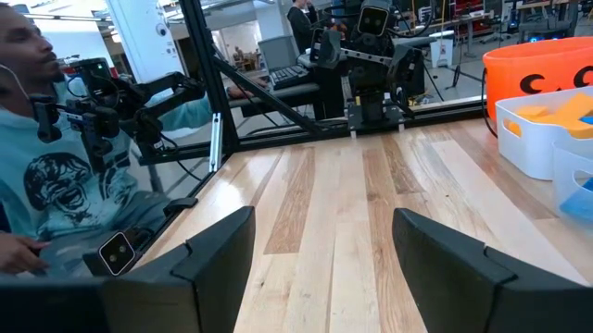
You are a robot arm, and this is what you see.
Query: With respect to the gripper, is the white bin seen at (577, 200) located on the left or on the right? Answer in a sentence.
Result: Compared with the jaws, the white bin seen at (577, 200) is off to the right.
